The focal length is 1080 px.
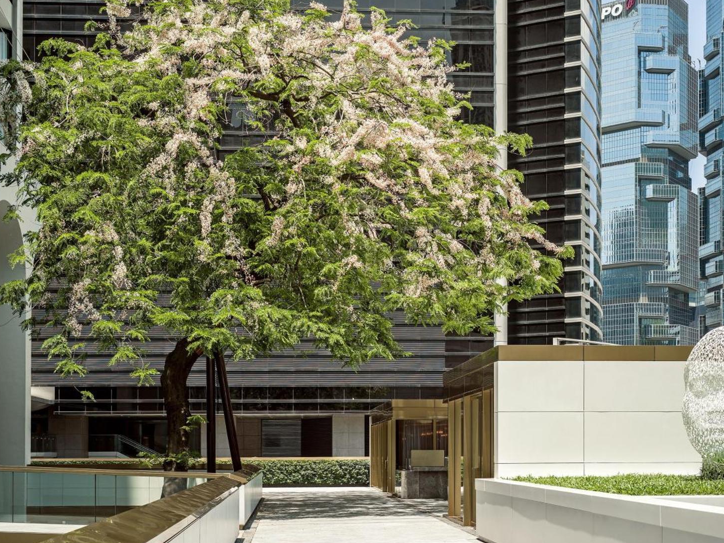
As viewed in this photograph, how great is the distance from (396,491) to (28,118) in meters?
16.3

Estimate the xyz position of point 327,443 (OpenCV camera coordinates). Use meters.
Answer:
(-1.98, 9.92, 62.25)

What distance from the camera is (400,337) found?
57.5 metres

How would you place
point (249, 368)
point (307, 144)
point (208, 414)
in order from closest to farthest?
point (307, 144) < point (208, 414) < point (249, 368)

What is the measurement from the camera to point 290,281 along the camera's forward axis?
68.6 feet

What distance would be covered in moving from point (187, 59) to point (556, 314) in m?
50.8

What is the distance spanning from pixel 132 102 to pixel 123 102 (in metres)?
0.28

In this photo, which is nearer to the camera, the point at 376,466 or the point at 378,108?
the point at 378,108

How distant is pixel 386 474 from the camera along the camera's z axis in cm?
3535

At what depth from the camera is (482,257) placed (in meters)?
21.9

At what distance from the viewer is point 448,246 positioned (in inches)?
816

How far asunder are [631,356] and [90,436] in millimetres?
46440

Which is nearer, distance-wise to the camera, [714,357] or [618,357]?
[714,357]

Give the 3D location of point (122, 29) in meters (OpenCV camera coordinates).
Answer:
(-11.92, -12.01, 53.77)

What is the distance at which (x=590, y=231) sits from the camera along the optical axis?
72.6 m

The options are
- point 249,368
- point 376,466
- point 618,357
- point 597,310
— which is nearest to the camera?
point 618,357

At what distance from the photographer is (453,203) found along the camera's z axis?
20.9 meters

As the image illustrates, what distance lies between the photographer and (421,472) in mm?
30547

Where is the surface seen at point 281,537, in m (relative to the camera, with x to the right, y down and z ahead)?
(-1.32, 4.35, 17.64)

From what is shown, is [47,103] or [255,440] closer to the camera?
[47,103]

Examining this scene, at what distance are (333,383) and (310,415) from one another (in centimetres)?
206

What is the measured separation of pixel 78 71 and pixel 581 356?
11.4 meters

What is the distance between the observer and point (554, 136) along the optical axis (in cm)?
6945
